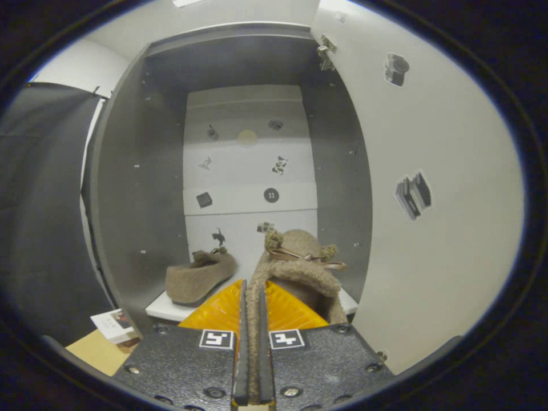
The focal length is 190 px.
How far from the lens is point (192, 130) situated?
0.450m

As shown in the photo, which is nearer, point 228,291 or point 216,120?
point 228,291

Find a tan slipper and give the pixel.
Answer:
[302, 265]

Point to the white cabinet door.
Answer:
(427, 228)

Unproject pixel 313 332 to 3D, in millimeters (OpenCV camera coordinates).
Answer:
(21, 66, 65)

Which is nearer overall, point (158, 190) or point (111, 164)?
point (111, 164)

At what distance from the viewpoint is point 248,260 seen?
1.483 ft

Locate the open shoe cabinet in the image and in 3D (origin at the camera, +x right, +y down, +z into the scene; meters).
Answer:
(136, 188), at (-0.217, -0.034, 0.239)

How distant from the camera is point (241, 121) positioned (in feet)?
1.527

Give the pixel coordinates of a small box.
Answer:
(113, 325)

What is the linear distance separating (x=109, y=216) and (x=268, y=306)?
8.93 inches

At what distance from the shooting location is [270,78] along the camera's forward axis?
43.4 centimetres

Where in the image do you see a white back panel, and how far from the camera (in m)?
[245,171], 0.460 m

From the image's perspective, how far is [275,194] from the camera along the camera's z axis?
1.520 ft

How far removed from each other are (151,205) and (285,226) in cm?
31.2

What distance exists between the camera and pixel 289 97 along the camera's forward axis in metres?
0.480

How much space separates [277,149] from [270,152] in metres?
0.021

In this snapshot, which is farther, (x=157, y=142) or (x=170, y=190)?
(x=170, y=190)

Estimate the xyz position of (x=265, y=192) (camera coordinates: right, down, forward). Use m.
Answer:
(-0.021, -0.037, 0.461)

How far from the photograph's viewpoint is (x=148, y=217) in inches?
10.56

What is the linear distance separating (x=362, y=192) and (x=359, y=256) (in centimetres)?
10.8

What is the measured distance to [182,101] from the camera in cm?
41.2
